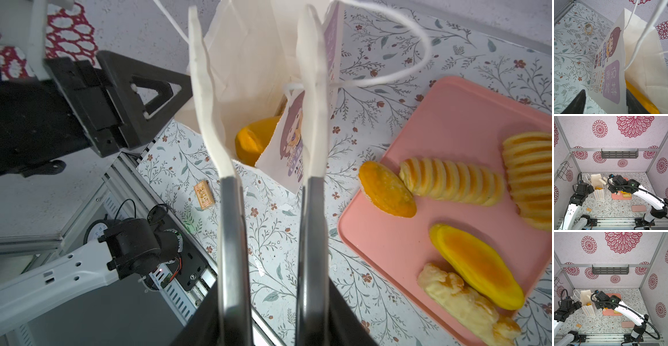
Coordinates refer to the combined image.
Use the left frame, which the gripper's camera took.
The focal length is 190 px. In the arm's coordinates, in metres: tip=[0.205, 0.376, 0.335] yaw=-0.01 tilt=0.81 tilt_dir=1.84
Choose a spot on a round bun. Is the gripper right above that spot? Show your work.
Round bun: at (387, 189)
Going straight down, the gripper lands at: (272, 278)
Offset right in the picture ≈ 0.126 m
Offset up in the picture ≈ 0.084 m
Picture right, in the arm's axes = (cos(yaw), sin(yaw)) = (cos(-0.01), sin(-0.01)) = (1.000, -0.010)
Picture up, in the arm's axes = (-sin(yaw), cos(yaw)) = (0.010, 1.000)
Move = offset right · picture right + offset up · picture up = 0.126 · (1.000, -0.010) + 0.084 · (0.010, 1.000) = (0.127, 0.083) m
Target = tip + move = (0.205, 0.376) + (0.127, 0.083) = (0.332, 0.459) m
Distance to move = √(0.127² + 0.083²) = 0.152 m
Lined up (within 0.02 m)? 0.152 ≥ 0.02, so no
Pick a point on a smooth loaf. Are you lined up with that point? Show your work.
Smooth loaf: at (478, 267)
Going straight down, the gripper lands at: (272, 278)
Offset right in the picture ≈ 0.234 m
Offset up in the picture ≈ -0.027 m, ignoring height (the point only appears above the landing spot because of the viewpoint)
Picture right, in the arm's axes = (cos(yaw), sin(yaw)) = (cos(-0.01), sin(-0.01)) = (1.000, -0.010)
Picture up, in the arm's axes = (-sin(yaw), cos(yaw)) = (0.010, 1.000)
Move = offset right · picture right + offset up · picture up = 0.234 · (1.000, -0.010) + (-0.027) · (0.010, 1.000) = (0.234, -0.029) m
Target = tip + move = (0.205, 0.376) + (0.234, -0.029) = (0.439, 0.347) m
Distance to move = √(0.234² + (-0.029)²) = 0.236 m
Lined up (within 0.02 m)? 0.236 ≥ 0.02, so no
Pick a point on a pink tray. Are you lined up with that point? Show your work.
Pink tray: at (418, 120)
Going straight down, the gripper lands at: (272, 278)
Offset right in the picture ≈ 0.217 m
Offset up in the picture ≈ 0.220 m
Picture right, in the arm's axes = (cos(yaw), sin(yaw)) = (cos(-0.01), sin(-0.01)) = (1.000, -0.010)
Picture up, in the arm's axes = (-sin(yaw), cos(yaw)) = (0.010, 1.000)
Move = offset right · picture right + offset up · picture up = 0.217 · (1.000, -0.010) + 0.220 · (0.010, 1.000) = (0.219, 0.218) m
Target = tip + move = (0.205, 0.376) + (0.219, 0.218) = (0.424, 0.594) m
Distance to move = √(0.219² + 0.218²) = 0.309 m
Lined up (within 0.02 m)? 0.309 ≥ 0.02, so no
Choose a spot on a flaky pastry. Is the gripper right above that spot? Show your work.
Flaky pastry: at (466, 302)
Going straight down, the gripper lands at: (272, 278)
Offset right in the picture ≈ 0.202 m
Offset up in the picture ≈ -0.067 m
Picture right, in the arm's axes = (cos(yaw), sin(yaw)) = (cos(-0.01), sin(-0.01)) = (1.000, -0.010)
Picture up, in the arm's axes = (-sin(yaw), cos(yaw)) = (0.010, 1.000)
Move = offset right · picture right + offset up · picture up = 0.202 · (1.000, -0.010) + (-0.067) · (0.010, 1.000) = (0.201, -0.069) m
Target = tip + move = (0.205, 0.376) + (0.201, -0.069) = (0.406, 0.307) m
Distance to move = √(0.201² + (-0.069)²) = 0.213 m
Lined up (within 0.02 m)? 0.213 ≥ 0.02, so no
